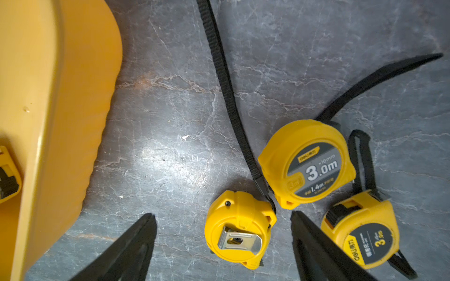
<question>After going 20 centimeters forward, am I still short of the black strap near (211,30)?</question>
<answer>Nope</answer>
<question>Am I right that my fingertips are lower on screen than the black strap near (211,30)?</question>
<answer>Yep</answer>
